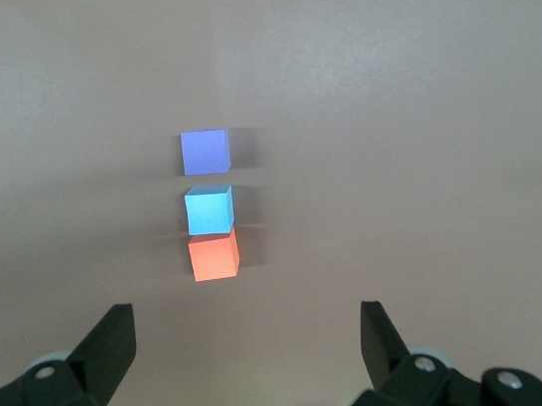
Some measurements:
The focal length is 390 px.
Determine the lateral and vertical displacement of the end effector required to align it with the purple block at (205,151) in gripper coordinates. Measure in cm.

Left by 7.9 centimetres, up by 4.1 centimetres.

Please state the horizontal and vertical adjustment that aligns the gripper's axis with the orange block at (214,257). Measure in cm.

Left by 7.1 centimetres, down by 11.5 centimetres.

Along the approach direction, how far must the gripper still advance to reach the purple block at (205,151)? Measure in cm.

Around 37.8 centimetres.

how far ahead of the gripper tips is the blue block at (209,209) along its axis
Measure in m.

Around 0.384 metres.

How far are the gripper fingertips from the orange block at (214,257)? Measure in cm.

Around 41.1 centimetres.

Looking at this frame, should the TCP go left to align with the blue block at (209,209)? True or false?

True.

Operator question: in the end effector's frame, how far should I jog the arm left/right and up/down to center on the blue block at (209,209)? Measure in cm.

Left by 7.6 centimetres, down by 4.3 centimetres.

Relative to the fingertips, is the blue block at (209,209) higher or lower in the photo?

Higher.

